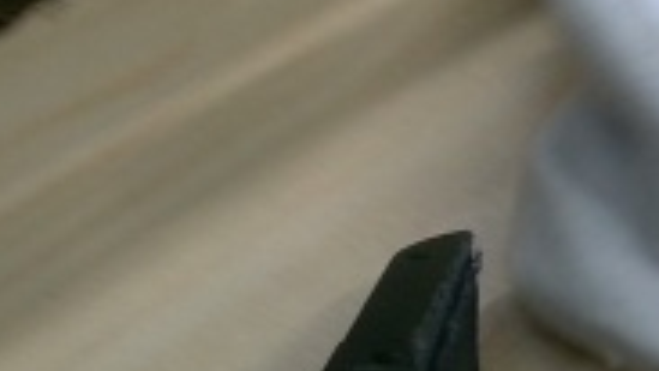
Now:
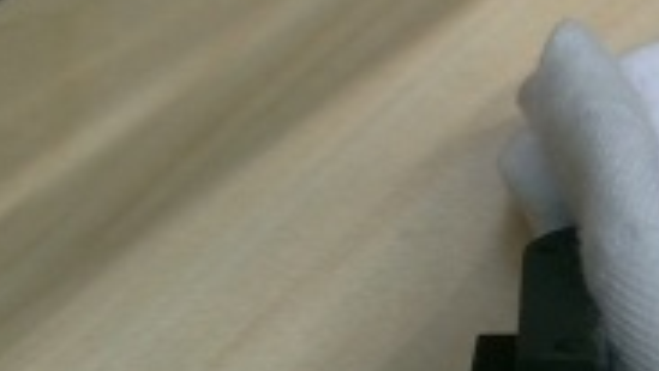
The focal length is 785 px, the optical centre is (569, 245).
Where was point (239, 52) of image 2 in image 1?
out of view
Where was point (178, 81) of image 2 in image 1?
out of view
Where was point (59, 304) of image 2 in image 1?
[351, 124]
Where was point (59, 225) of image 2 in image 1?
[356, 59]
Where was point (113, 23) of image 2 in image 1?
out of view
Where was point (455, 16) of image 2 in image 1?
out of view
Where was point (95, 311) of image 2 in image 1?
[380, 134]
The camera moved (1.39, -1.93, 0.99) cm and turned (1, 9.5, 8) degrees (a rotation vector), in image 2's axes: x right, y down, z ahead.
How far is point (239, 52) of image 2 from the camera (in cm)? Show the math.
In image 1: out of view, so can't triangulate
Estimated depth ≈ 12.8 cm
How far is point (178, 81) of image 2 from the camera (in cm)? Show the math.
In image 1: out of view, so can't triangulate
Estimated depth ≈ 12.5 cm
